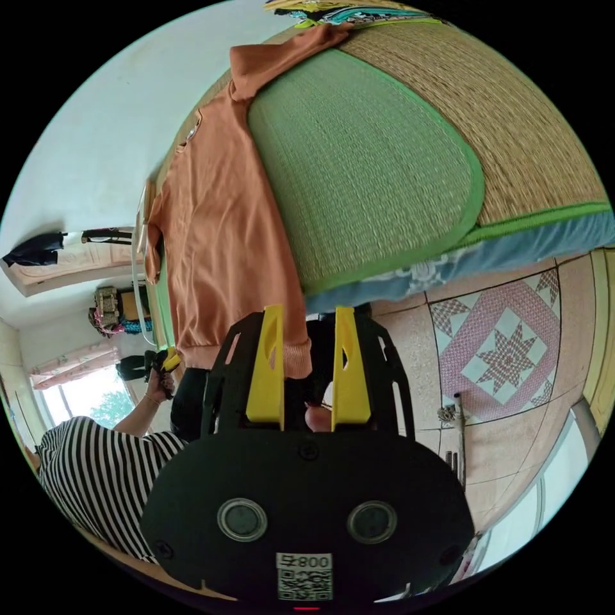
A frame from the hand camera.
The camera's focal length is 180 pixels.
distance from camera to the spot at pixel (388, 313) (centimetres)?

Roughly 68.3 centimetres.

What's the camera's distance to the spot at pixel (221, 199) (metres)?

It's 0.300 metres away.

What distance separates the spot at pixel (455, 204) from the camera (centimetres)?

The camera is 11.5 centimetres from the spot at pixel (455, 204).

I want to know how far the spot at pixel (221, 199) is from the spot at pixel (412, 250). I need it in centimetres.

It comes to 36.1 centimetres.

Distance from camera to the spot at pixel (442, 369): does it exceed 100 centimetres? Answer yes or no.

no

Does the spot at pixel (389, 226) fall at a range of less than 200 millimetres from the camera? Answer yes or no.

yes

